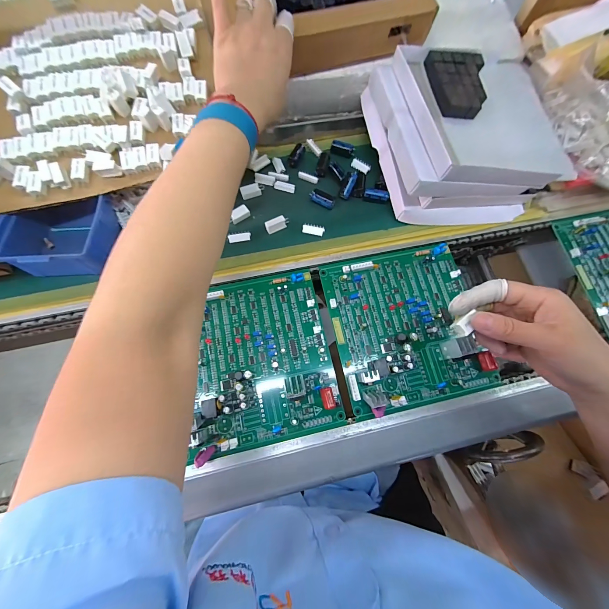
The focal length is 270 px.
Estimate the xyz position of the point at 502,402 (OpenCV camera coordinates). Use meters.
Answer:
(0.222, 0.109, 0.305)

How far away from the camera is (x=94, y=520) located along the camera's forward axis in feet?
0.343

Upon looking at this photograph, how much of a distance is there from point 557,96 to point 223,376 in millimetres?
582

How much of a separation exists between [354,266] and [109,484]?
0.992 feet

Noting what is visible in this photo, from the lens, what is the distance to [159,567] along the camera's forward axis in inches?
4.25

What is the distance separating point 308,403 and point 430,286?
210mm

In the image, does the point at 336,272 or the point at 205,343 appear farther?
the point at 336,272

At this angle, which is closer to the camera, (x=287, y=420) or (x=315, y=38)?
(x=287, y=420)

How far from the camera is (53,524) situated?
10.1cm

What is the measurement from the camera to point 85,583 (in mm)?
94

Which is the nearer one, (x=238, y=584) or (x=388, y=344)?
(x=238, y=584)

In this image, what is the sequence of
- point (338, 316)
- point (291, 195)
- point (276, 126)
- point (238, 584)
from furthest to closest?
1. point (276, 126)
2. point (291, 195)
3. point (338, 316)
4. point (238, 584)

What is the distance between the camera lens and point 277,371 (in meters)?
0.315

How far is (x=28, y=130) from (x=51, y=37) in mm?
126

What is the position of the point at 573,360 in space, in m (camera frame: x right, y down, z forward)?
(0.199, 0.041, 0.200)

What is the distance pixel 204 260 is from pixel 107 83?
0.272 meters

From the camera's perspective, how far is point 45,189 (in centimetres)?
30.3

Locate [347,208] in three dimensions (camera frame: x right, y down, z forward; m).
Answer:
(0.059, -0.131, 0.373)

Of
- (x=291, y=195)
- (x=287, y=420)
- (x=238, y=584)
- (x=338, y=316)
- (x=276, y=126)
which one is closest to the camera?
(x=238, y=584)

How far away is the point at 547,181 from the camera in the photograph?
13.02 inches

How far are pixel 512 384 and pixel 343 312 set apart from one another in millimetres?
213

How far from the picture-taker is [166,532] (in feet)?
0.382

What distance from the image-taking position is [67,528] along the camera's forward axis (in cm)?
10.1
